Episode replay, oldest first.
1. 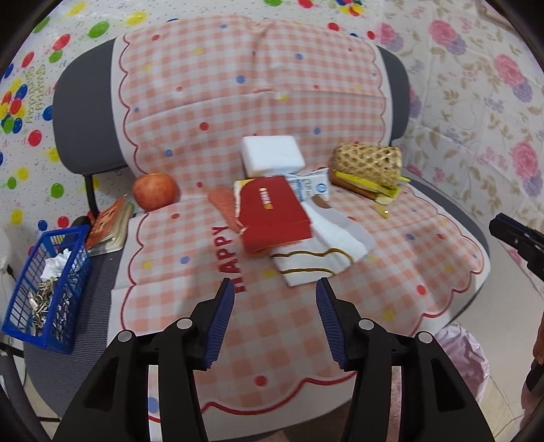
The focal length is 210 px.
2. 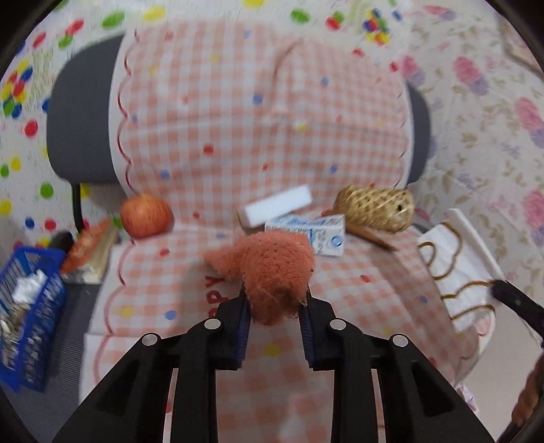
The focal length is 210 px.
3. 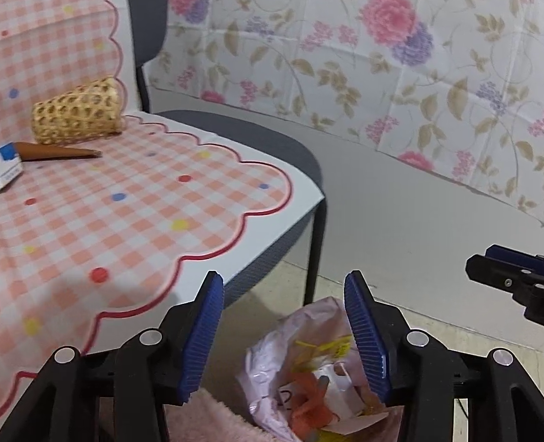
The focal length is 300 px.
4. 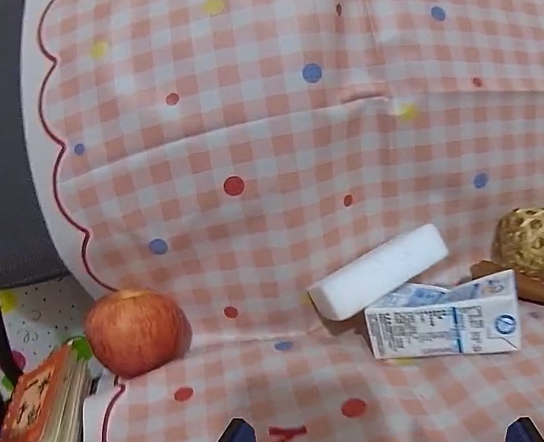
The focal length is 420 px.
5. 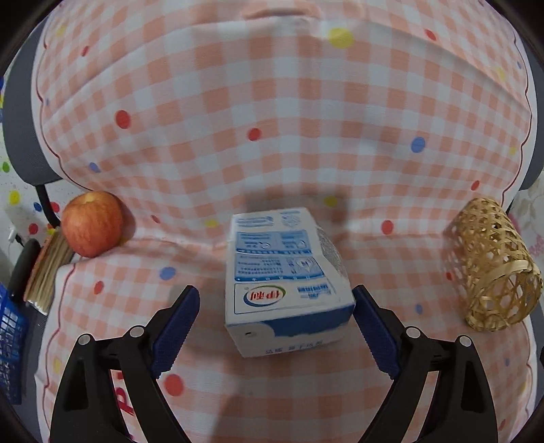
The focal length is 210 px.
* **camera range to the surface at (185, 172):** 13.8 cm
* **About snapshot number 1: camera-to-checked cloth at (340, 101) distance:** 35.3 cm
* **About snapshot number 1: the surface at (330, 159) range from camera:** 43.3 cm
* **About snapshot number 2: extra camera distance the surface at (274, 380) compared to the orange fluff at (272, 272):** 2.9 cm
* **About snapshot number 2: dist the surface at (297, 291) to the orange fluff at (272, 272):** 1.6 cm
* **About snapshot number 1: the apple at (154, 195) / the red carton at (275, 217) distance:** 21.1 cm
